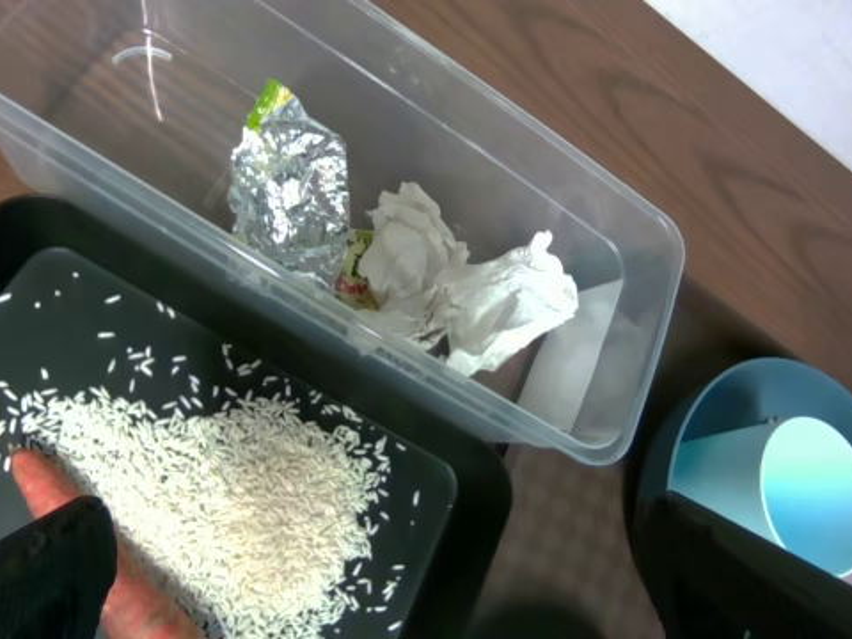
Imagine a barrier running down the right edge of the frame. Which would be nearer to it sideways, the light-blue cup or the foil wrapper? the light-blue cup
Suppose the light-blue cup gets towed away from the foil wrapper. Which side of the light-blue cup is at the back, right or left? left
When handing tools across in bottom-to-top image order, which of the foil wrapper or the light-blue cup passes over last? the foil wrapper
